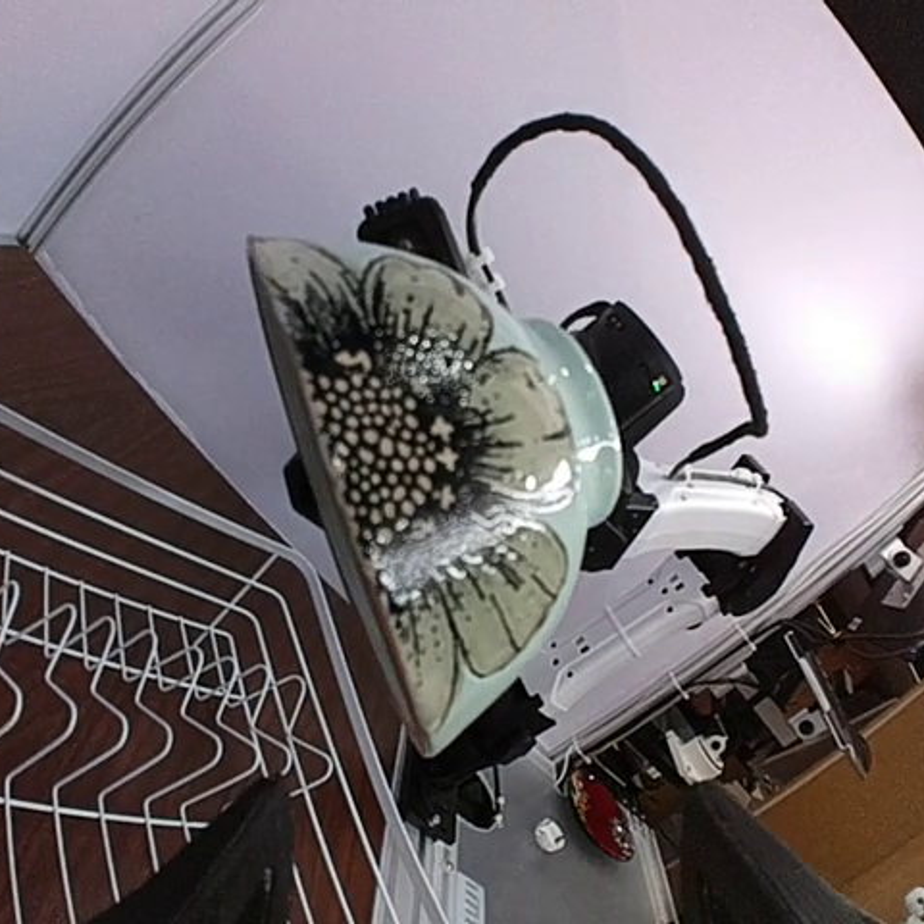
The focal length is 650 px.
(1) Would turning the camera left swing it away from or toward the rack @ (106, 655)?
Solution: toward
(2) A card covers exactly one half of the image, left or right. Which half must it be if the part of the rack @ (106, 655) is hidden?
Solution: left
